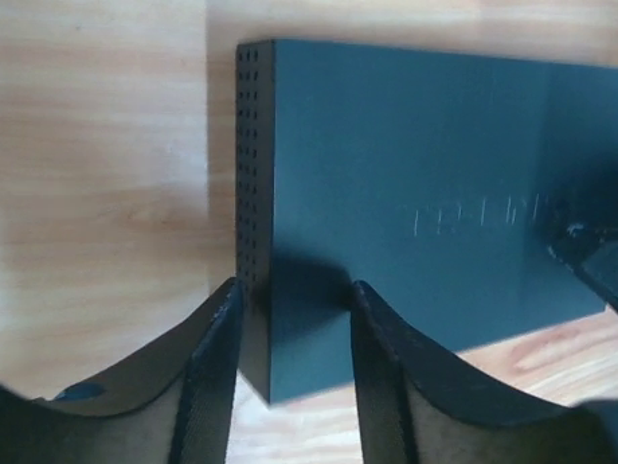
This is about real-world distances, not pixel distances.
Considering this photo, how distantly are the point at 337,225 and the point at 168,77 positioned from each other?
6.0cm

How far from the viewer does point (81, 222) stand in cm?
13.5

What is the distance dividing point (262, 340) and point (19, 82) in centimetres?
8.9

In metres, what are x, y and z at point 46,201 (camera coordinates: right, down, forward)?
(-0.066, -0.008, 0.129)

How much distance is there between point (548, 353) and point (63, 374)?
0.713 feet

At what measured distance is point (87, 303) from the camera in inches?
5.53

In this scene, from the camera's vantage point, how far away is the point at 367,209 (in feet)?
0.482

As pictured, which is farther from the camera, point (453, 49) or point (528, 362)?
point (528, 362)

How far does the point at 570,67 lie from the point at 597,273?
70mm

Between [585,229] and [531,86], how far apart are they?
0.051 metres

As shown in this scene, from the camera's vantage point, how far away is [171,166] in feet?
0.470

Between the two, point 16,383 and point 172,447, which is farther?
point 16,383

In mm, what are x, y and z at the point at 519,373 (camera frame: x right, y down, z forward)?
(99, 66, 248)

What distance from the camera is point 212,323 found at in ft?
0.352

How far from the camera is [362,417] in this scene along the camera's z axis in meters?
0.121

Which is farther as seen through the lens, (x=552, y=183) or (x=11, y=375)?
(x=552, y=183)

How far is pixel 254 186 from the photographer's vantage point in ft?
0.462

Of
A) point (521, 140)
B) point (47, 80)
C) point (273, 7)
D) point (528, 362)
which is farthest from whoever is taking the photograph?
point (528, 362)

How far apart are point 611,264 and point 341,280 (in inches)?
3.62

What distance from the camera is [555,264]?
0.643 ft

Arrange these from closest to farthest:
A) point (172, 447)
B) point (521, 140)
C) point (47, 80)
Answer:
point (172, 447) < point (47, 80) < point (521, 140)

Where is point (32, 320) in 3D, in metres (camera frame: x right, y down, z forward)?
(-0.072, 0.023, 0.134)

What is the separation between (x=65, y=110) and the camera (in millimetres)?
127
